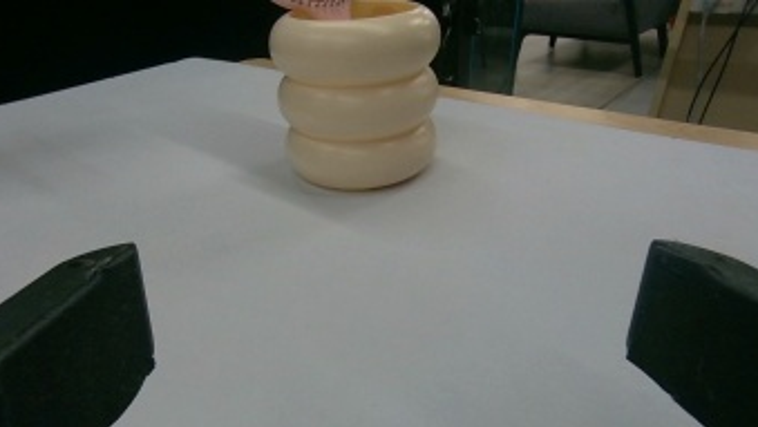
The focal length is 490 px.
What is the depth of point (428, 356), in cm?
19.2
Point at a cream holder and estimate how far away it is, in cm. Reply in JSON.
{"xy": [361, 83], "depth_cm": 27.2}
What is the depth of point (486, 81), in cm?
178.4
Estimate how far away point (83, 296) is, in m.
0.071
